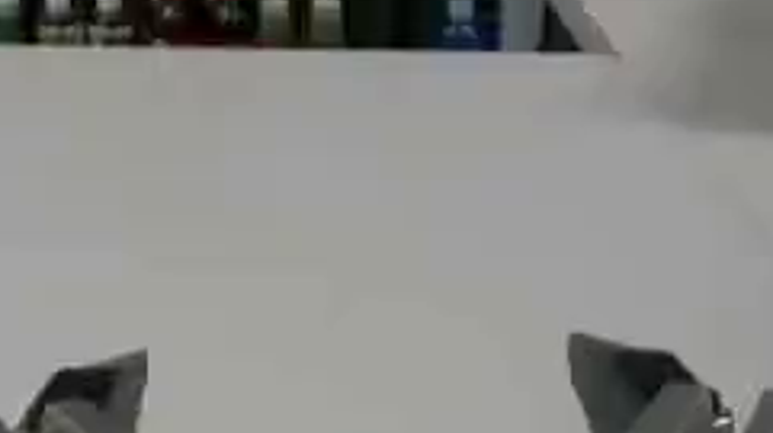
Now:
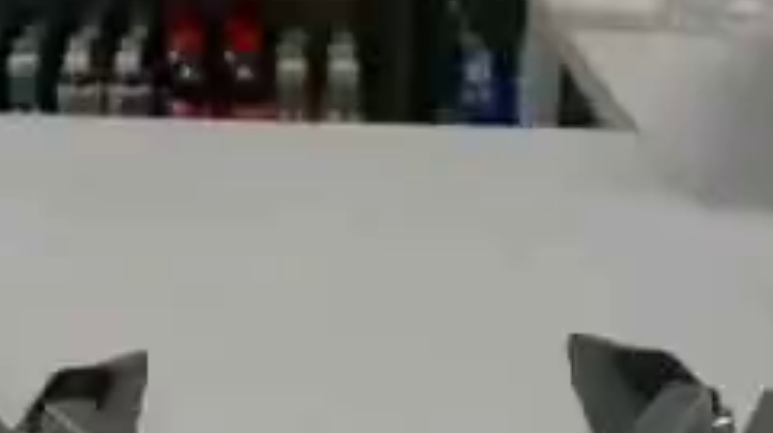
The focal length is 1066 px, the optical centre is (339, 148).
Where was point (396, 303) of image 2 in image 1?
[383, 222]
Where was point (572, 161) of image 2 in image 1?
[553, 90]
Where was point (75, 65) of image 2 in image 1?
[56, 5]
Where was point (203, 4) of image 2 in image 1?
out of view
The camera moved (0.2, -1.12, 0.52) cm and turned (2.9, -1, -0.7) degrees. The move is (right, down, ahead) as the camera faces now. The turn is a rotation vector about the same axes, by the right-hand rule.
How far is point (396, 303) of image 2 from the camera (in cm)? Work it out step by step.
In image 1: (383, 222)
Lens distortion: small
Corrected for the turn = (383, 222) rotated by (-2.9, 1, 0.7) degrees = (401, 277)
Disparity in y = 277 - 303 = -26 px
Pixels from centre = 277 - 148 = 129 px
Depth = (focal length * move down - pixels from centre * move ahead) / disparity = (1066 * (-1.12) - 129 * 0.52) / (-26) = (-1193.92 - 67.08) / (-26) = -1261 / (-26) = 48.5 cm
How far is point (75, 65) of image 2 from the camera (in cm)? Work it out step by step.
In image 1: (56, 5)
Lens distortion: small
Corrected for the turn = (56, 5) rotated by (-2.9, 1, 0.7) degrees = (79, 57)
Disparity in y = 57 - 65 = -8 px, too small to triangulate
Depth ≈ 140.9 cm
